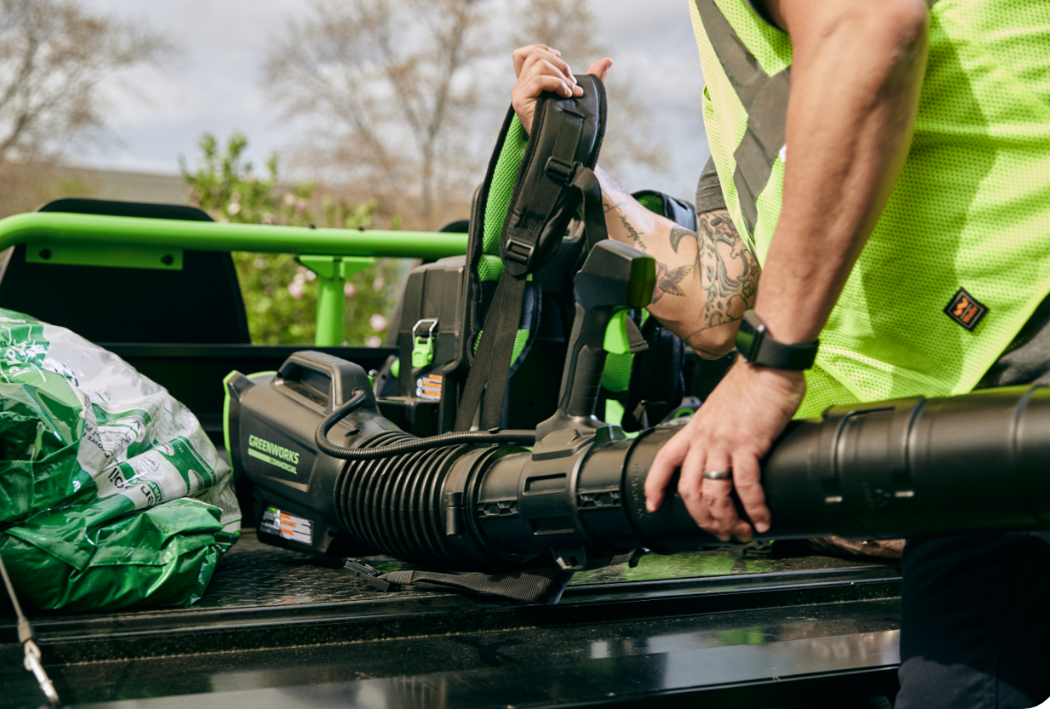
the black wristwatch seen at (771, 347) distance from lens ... 96.2 centimetres
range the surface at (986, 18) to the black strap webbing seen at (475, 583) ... 67.4 centimetres
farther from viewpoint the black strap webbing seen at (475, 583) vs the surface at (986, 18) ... the black strap webbing seen at (475, 583)
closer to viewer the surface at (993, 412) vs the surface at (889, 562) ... the surface at (993, 412)
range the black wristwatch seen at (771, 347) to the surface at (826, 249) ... 8.4 centimetres
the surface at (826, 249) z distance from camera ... 95.2 centimetres
